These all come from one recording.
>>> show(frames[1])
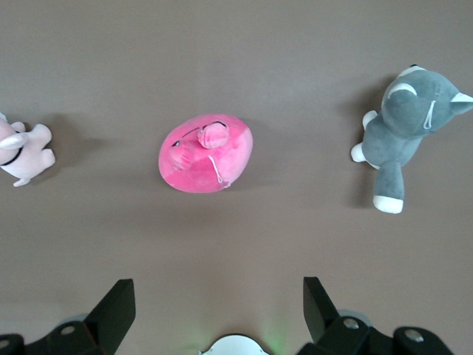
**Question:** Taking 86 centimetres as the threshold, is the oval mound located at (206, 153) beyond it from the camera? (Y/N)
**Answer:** N

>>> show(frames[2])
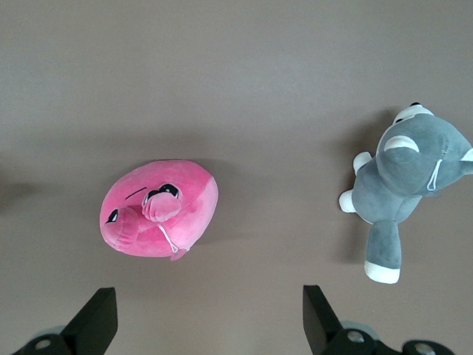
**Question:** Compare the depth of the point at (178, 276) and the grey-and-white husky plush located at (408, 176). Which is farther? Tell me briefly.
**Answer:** My answer is the point at (178, 276).

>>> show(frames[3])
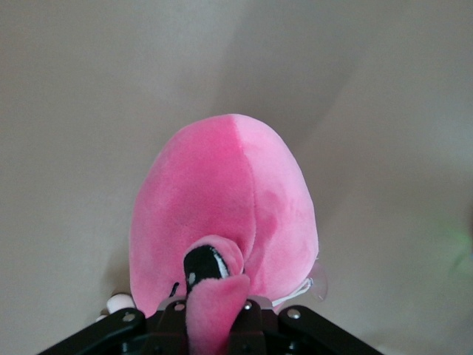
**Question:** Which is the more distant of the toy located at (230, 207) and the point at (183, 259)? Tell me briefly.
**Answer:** The toy located at (230, 207) is the more distant one.

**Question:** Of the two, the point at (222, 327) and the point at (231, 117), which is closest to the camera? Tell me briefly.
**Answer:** I'd say the point at (222, 327).

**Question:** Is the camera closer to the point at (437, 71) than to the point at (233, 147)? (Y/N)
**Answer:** N

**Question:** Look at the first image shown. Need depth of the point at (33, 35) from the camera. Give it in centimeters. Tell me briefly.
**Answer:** Looks like 59.6 centimetres.

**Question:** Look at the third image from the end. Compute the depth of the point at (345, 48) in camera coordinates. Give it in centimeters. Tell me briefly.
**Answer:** It's about 58.7 centimetres away.

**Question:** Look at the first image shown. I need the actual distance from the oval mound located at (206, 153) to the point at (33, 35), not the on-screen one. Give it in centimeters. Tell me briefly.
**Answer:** Somewhere around 47.2 centimetres.

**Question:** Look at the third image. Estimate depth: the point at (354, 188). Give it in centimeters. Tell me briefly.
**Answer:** Depth: 46.1 centimetres.

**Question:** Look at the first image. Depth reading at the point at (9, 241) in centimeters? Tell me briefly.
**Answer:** It's about 68.9 centimetres away.

